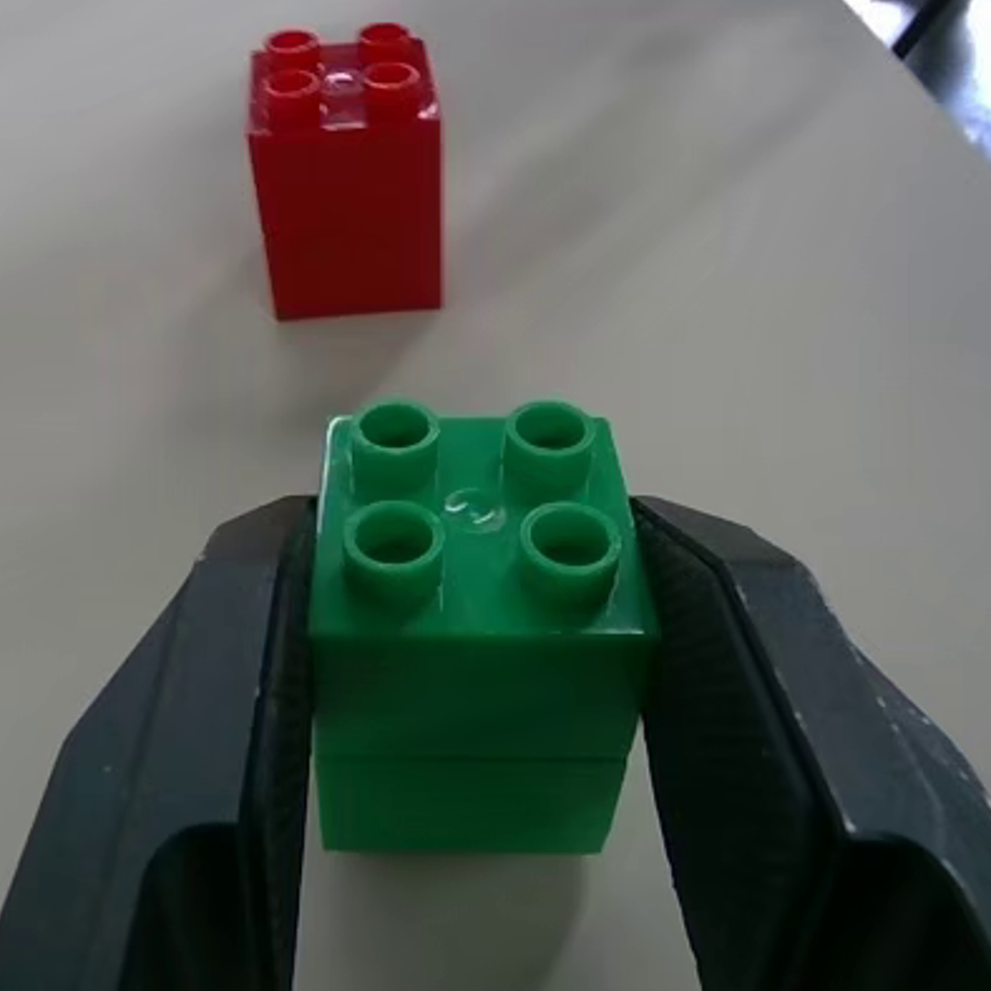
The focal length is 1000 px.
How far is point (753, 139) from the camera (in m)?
0.226
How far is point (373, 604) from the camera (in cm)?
8.9
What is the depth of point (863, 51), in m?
0.254
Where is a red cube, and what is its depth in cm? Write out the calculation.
Position in the image: (345, 124)
Endpoints: (338, 44), (359, 312)
Span in pixels = √((359 - 338)² + (312 - 44)²) = 269 px
True span ≈ 4.9 cm
Distance = focal length · true span / span in pixels = 1000 · 4.9 / 269 = 18.2 cm
